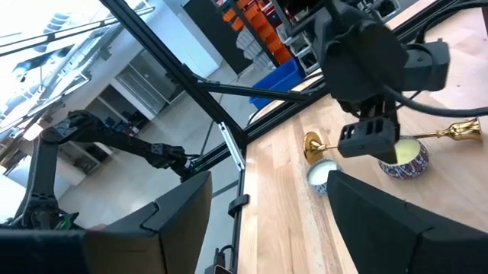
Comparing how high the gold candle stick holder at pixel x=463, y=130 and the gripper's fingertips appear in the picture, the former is higher.
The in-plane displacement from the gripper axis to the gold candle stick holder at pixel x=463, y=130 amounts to 27.1 cm right and 4.5 cm down.
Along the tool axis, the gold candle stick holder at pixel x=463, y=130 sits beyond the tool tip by 20.4 cm.
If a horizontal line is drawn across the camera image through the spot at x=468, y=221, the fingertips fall above it.
